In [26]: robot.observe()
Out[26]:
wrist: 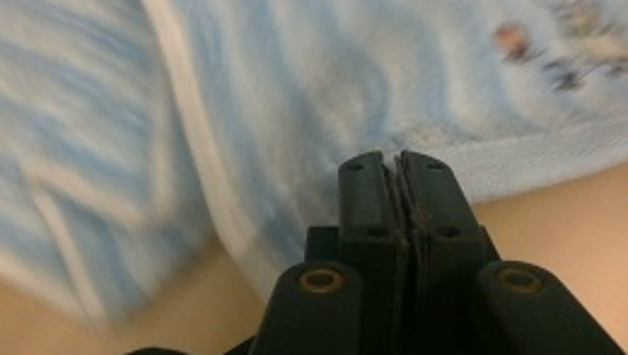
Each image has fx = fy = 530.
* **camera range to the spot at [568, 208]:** 176 mm
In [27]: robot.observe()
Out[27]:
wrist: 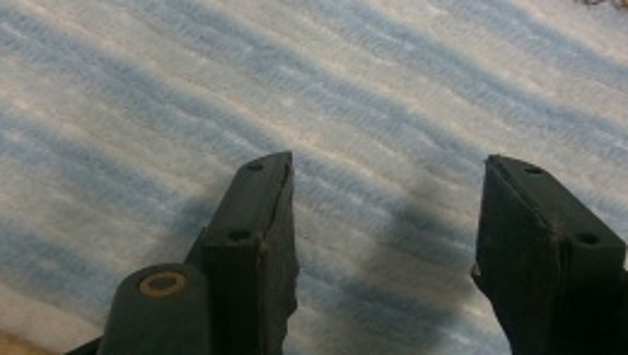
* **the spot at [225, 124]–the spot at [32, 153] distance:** 41 mm
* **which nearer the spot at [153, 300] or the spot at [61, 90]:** the spot at [153, 300]
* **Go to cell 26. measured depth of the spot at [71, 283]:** 185 mm
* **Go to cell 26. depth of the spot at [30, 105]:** 203 mm
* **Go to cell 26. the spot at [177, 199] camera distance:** 189 mm
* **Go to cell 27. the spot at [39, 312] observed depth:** 108 mm
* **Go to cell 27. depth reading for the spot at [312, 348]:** 101 mm
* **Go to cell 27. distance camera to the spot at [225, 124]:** 115 mm
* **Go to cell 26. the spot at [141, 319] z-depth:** 181 mm
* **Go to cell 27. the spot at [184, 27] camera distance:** 124 mm
